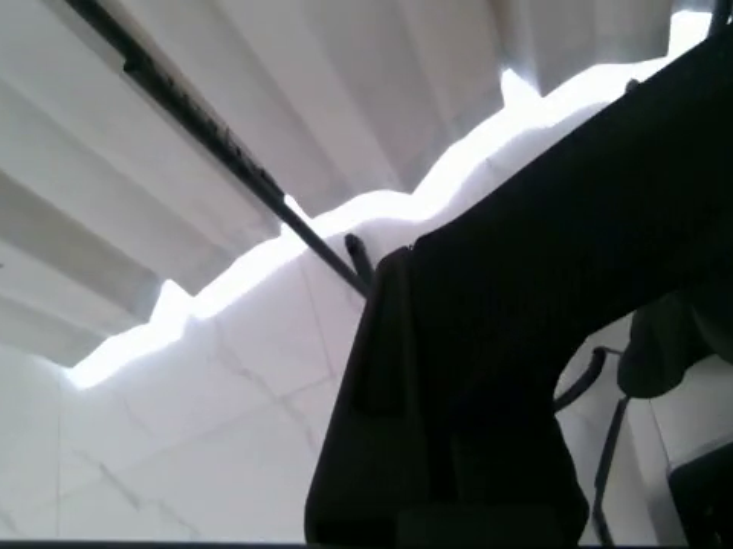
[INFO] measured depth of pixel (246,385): 1.13 metres.
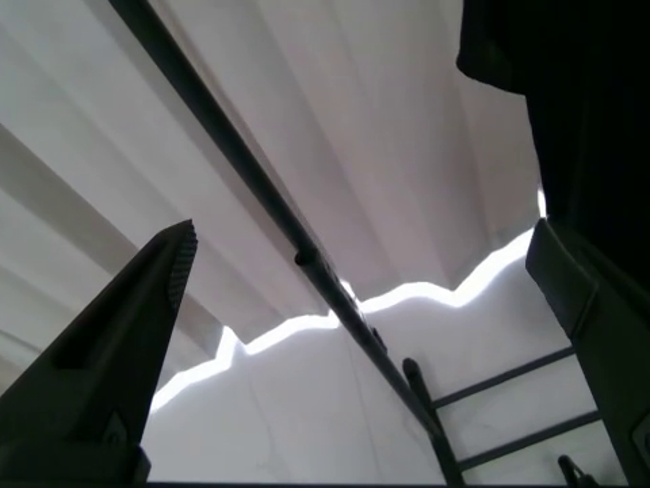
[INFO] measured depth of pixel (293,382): 1.16 metres.
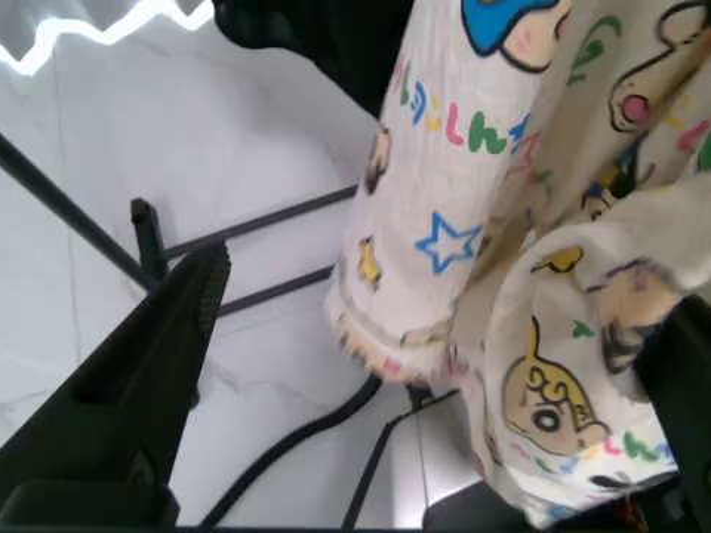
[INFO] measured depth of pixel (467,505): 0.48 metres.
